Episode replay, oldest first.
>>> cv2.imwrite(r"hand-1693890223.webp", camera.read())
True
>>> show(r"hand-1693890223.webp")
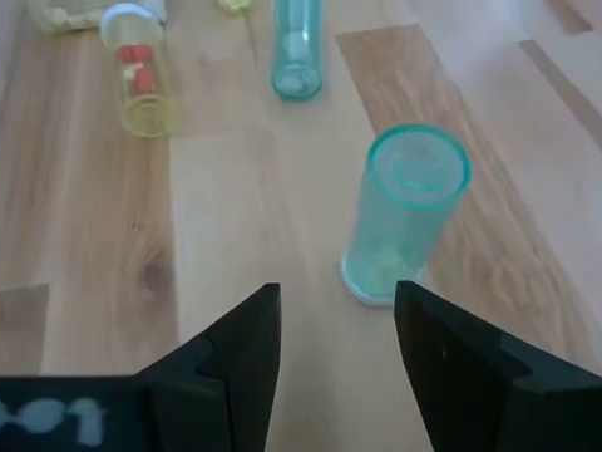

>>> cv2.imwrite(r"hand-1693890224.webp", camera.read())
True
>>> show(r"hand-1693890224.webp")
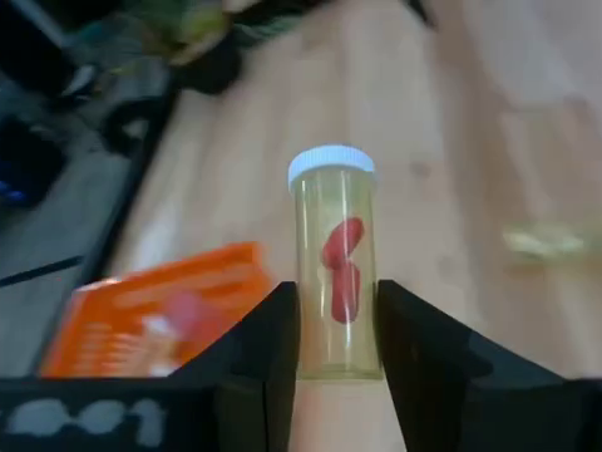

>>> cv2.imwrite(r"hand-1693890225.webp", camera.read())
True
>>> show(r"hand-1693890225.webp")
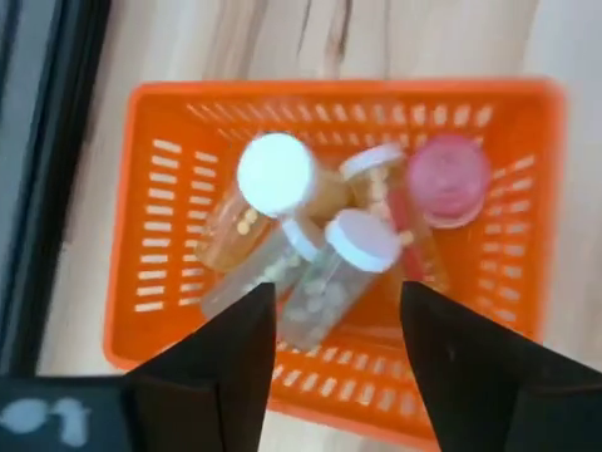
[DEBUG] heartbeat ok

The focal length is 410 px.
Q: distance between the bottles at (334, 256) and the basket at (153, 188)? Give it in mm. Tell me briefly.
Looks like 81 mm.
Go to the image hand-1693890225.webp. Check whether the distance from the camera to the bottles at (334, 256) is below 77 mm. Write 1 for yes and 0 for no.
0
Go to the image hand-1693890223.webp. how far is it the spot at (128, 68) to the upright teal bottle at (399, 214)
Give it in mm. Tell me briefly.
Roughly 160 mm in a straight line.
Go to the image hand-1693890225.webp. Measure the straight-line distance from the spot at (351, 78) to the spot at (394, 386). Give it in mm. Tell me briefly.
~132 mm
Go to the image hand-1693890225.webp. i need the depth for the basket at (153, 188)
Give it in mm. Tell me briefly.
That's 167 mm.
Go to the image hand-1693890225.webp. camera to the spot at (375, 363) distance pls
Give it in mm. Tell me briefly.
It's roughly 159 mm from the lens.
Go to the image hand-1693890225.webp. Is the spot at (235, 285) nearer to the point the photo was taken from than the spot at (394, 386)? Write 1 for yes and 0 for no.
0
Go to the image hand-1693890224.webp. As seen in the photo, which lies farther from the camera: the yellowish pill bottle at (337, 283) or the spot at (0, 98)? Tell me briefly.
It's the spot at (0, 98).
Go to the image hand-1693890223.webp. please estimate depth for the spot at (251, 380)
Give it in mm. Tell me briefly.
The spot at (251, 380) sits about 71 mm away.
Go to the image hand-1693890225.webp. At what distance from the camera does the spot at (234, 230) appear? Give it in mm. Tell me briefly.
Maybe 176 mm.
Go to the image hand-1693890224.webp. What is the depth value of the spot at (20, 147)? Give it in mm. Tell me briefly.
About 2989 mm.
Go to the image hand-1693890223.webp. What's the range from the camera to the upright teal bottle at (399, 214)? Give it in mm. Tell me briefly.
93 mm, roughly.
